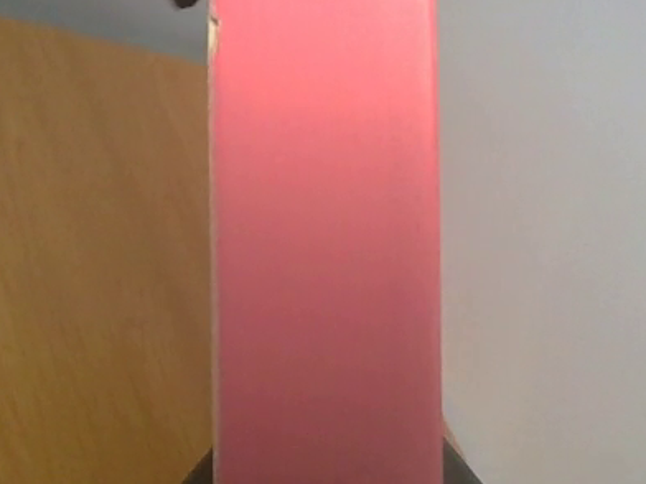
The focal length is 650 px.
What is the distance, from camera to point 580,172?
598 mm

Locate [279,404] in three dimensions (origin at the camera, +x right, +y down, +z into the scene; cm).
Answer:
(-0.4, 1.6, 6.3)

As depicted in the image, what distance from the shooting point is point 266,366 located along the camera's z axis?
0.205 ft

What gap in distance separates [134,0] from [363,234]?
2.338 ft

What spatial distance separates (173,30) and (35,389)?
48.9cm

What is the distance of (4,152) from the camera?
19.29 inches

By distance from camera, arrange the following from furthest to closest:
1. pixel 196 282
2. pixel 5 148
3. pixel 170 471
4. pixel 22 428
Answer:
1. pixel 196 282
2. pixel 5 148
3. pixel 170 471
4. pixel 22 428

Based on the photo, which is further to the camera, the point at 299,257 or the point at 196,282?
the point at 196,282

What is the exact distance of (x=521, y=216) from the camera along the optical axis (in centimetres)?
63.8

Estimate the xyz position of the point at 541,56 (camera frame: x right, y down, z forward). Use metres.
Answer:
(0.210, -0.178, 0.617)

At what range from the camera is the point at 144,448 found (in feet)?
1.420

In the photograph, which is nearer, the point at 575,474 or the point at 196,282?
the point at 196,282

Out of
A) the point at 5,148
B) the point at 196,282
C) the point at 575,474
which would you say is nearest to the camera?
the point at 5,148

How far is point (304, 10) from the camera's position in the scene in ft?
0.199

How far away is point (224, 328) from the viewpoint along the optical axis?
6.2 cm

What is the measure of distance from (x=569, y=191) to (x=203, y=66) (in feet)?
1.434

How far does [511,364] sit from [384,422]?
62.7 cm

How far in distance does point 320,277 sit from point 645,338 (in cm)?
58.9

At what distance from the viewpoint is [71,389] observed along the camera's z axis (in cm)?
42.1

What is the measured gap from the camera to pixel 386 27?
0.061 metres

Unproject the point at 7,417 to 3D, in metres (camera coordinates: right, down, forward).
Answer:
(-0.186, 0.104, 0.384)

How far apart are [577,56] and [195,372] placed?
44.2 cm

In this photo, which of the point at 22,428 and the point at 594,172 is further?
the point at 594,172
